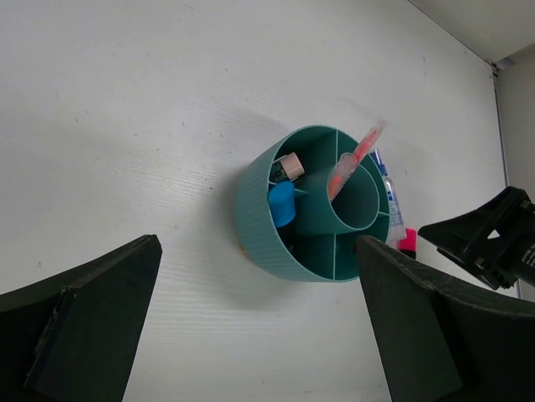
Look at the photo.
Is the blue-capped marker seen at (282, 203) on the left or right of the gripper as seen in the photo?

Right.

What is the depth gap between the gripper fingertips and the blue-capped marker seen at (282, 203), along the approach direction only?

8.8 centimeters.

